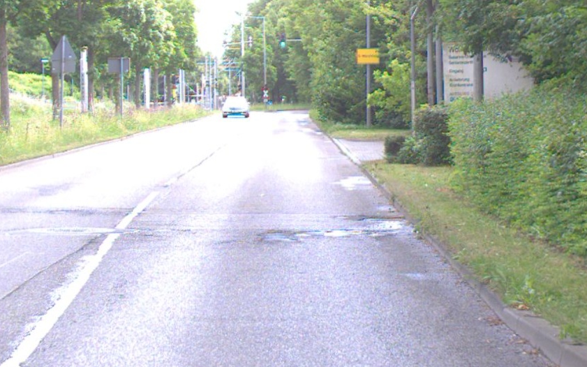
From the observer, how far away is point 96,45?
7467 cm

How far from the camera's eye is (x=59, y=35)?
75009mm

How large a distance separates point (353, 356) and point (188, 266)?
7.46 m

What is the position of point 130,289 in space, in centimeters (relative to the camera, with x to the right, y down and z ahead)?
(-130, 84, 1919)

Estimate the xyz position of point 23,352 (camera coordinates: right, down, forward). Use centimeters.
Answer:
(-161, 100, 1423)

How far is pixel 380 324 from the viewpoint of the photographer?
1633 cm

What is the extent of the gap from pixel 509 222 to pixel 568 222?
13.0ft

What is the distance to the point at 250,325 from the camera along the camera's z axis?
16.2 metres

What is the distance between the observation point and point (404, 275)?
68.2 ft

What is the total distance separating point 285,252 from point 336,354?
924 centimetres

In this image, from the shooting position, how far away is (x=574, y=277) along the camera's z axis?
1797 cm

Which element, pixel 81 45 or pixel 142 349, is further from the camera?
pixel 81 45

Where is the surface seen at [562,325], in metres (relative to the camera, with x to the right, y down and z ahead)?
(1.70, 0.89, 15.20)

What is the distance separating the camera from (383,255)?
2330 centimetres

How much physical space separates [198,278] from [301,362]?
6255 millimetres

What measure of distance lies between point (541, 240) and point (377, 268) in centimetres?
194

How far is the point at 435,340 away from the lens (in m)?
15.4

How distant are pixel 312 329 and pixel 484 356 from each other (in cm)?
178

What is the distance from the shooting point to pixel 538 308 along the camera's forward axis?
16.3m
